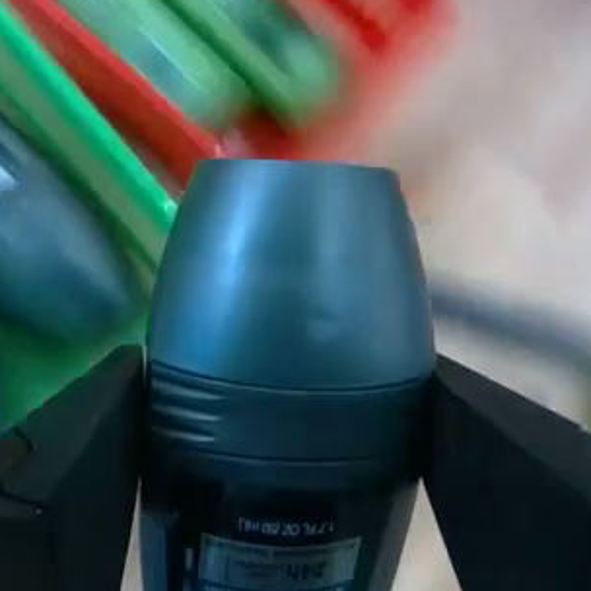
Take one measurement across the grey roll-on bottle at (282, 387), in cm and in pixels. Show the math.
True size ~ 3.9 cm
Edges: (150, 382), (420, 393)
Size in the image = sqrt((420 - 150)**2 + (393 - 382)**2) = 270 px
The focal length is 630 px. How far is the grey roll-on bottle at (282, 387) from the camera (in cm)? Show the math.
Depth = focal length * true size / size in the image = 630 * 3.9 / 270 = 9.1 cm
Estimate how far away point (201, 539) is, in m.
0.088
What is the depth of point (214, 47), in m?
0.236
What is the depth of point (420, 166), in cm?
26.8
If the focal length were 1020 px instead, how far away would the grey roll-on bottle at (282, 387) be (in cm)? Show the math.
Depth = focal length * true size / size in the image = 1020 * 3.9 / 270 = 14.7 cm
